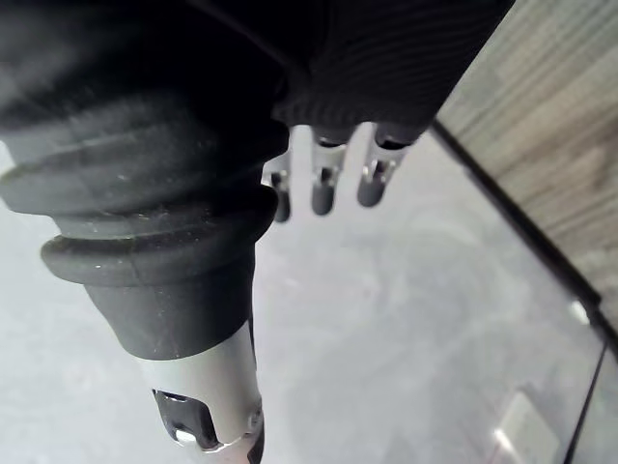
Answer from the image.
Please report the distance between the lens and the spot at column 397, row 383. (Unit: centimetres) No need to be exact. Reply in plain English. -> I'd say 39 centimetres.
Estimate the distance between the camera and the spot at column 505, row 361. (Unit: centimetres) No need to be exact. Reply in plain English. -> 48 centimetres from the camera.
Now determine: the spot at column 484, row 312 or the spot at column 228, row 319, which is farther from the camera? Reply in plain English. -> The spot at column 484, row 312 is the farther one.
